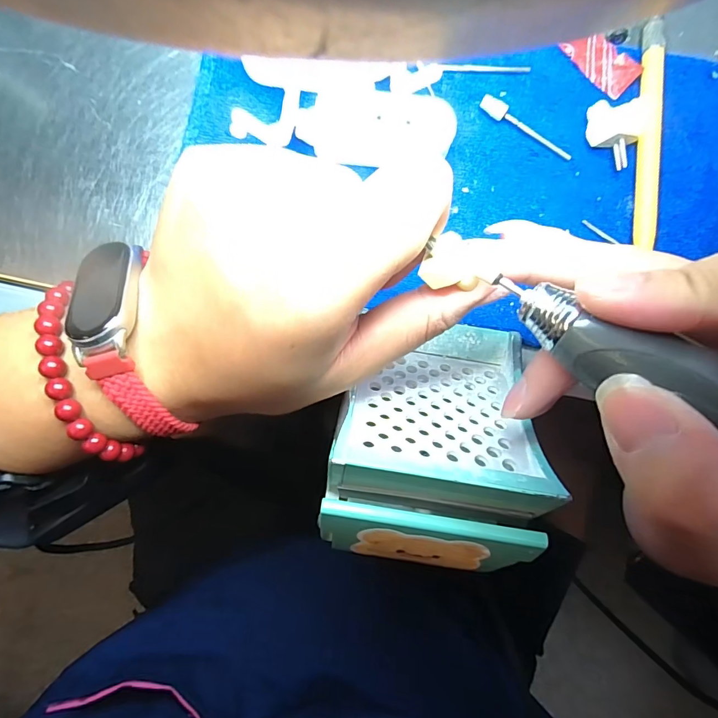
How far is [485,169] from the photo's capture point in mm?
200

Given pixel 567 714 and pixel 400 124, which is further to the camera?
pixel 567 714

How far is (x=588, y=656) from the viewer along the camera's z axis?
1.063 m

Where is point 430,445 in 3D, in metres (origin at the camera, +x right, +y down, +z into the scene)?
(0.026, 0.031, 0.152)

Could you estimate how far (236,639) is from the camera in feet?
0.969

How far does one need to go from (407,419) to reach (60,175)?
0.203 meters

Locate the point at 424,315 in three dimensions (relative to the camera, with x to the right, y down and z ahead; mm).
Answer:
(20, -13, 130)

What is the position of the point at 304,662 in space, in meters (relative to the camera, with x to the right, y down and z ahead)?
(-0.038, 0.212, 0.290)

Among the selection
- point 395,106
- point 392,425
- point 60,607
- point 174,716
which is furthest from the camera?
point 60,607

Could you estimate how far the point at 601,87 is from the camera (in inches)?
7.90

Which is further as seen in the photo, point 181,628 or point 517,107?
point 181,628

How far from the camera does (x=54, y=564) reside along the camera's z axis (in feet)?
3.493

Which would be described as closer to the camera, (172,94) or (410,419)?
(410,419)

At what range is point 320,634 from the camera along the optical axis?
0.315m

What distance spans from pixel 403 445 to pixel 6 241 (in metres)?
0.214

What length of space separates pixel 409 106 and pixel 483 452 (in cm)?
15.0

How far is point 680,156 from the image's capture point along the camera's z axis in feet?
0.656

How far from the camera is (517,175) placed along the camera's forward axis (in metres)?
0.200

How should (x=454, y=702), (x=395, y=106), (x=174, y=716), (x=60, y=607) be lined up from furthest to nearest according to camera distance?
(x=60, y=607) → (x=454, y=702) → (x=174, y=716) → (x=395, y=106)

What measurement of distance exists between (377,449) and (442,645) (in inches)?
8.89

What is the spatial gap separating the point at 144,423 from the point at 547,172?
8.11 inches

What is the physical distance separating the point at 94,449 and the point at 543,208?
215 mm

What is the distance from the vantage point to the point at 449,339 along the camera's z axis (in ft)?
0.635
